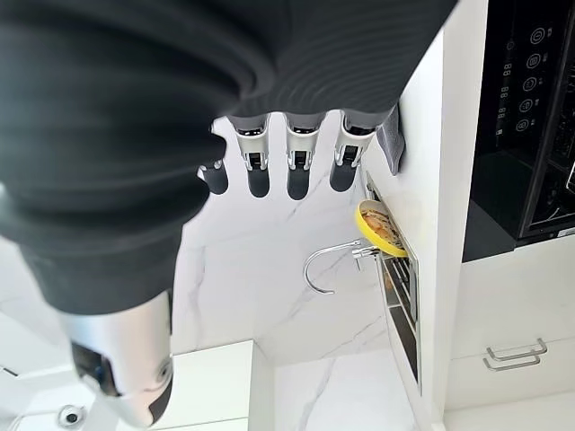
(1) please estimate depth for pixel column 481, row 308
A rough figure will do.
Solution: 24 inches.
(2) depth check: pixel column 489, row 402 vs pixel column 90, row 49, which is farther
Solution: Pixel column 489, row 402 is the farther one.
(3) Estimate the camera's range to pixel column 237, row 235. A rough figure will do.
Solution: That's 45 inches.
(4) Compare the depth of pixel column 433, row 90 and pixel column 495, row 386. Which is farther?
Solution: Pixel column 495, row 386 is further away.
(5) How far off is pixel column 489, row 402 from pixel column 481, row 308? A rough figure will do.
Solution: I'd say 25 inches.
